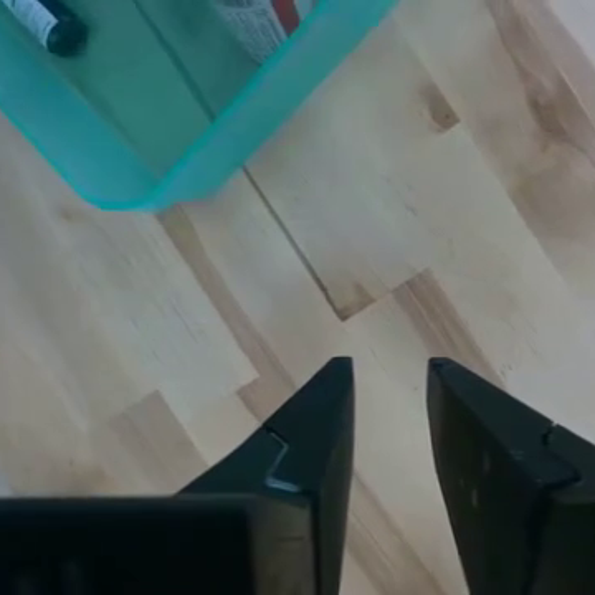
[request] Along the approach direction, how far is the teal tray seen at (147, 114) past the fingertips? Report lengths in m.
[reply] roughly 0.150 m
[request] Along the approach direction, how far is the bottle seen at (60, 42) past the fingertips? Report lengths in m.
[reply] roughly 0.154 m
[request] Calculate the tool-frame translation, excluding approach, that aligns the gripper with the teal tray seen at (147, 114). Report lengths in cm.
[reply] left 9.9 cm, then up 4.7 cm
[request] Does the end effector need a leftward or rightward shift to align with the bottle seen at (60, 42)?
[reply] left
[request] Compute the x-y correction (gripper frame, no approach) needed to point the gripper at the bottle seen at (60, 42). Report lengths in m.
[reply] left 0.134 m, then up 0.077 m
